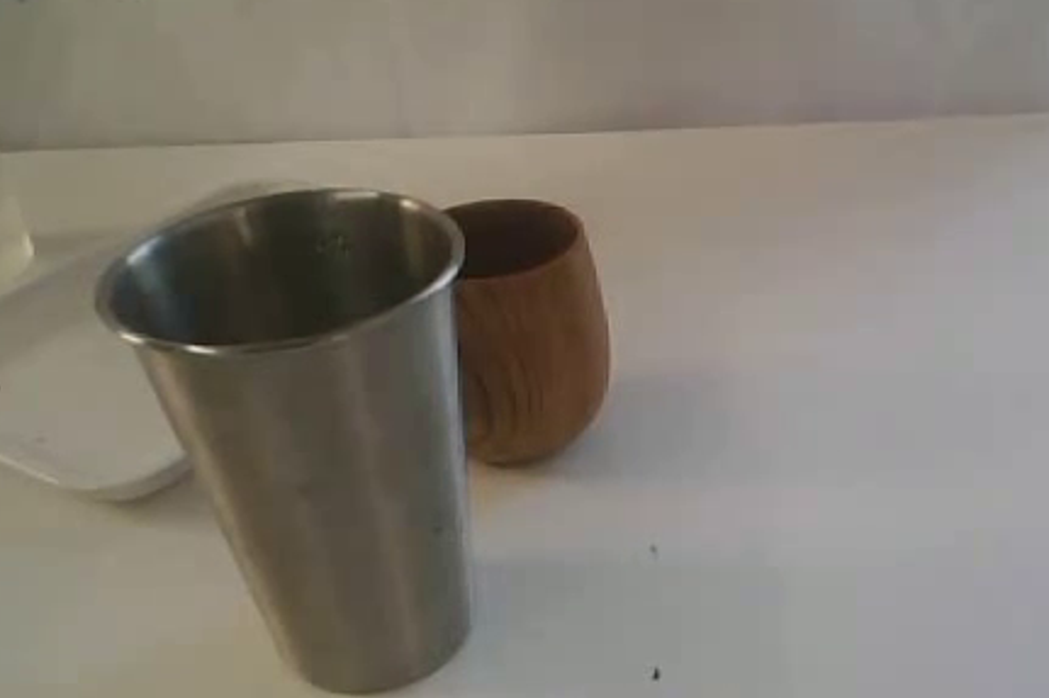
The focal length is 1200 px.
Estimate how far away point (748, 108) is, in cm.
71.6
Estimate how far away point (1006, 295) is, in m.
0.518
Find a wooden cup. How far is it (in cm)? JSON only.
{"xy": [529, 322], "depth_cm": 39.1}
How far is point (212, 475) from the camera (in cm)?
28.8
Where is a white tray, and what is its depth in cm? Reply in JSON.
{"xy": [15, 383], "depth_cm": 51.2}
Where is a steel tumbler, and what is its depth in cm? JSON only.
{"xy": [310, 436], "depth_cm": 27.5}
